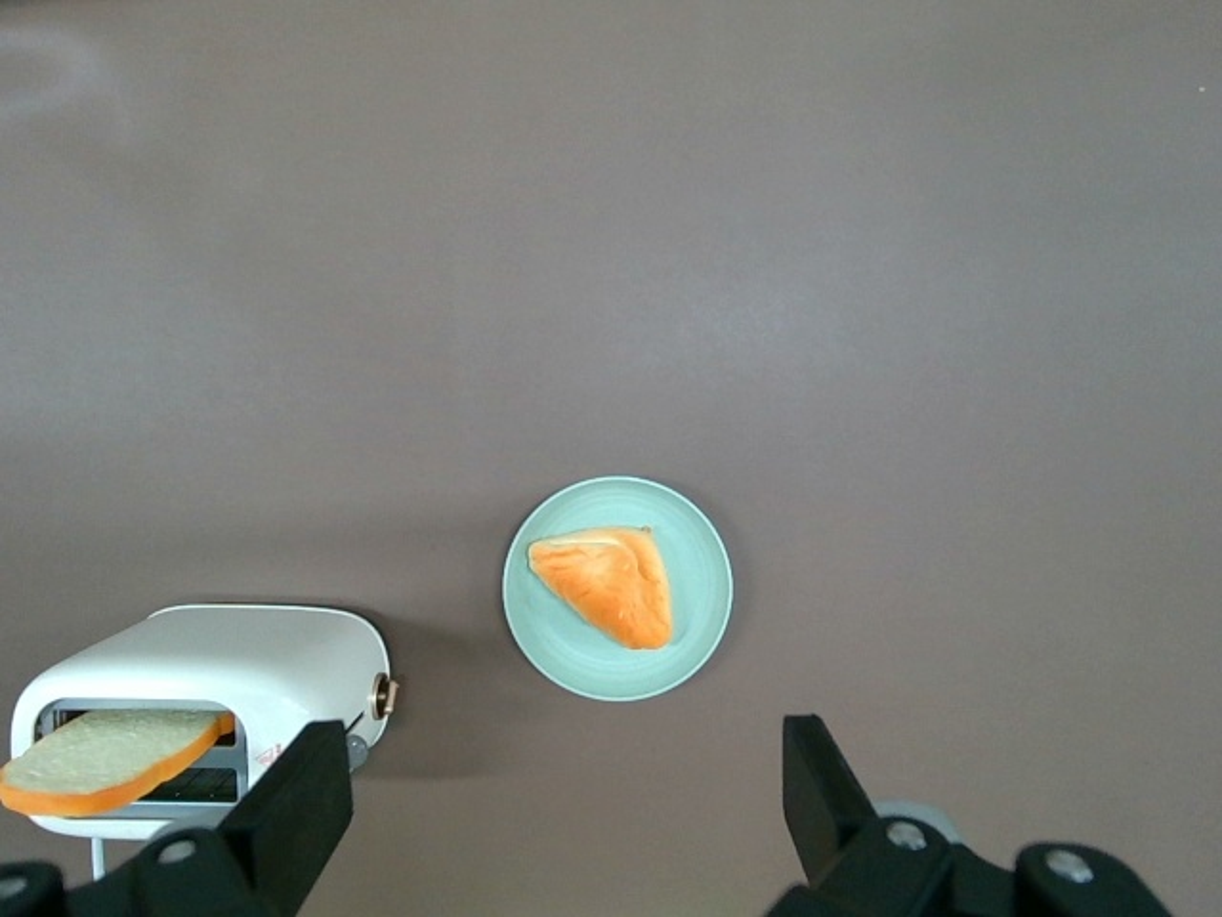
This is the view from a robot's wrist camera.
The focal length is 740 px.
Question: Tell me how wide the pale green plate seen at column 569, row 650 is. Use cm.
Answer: Probably around 20.2 centimetres.

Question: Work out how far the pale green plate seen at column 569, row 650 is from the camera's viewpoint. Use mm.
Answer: Roughly 663 millimetres from the viewpoint.

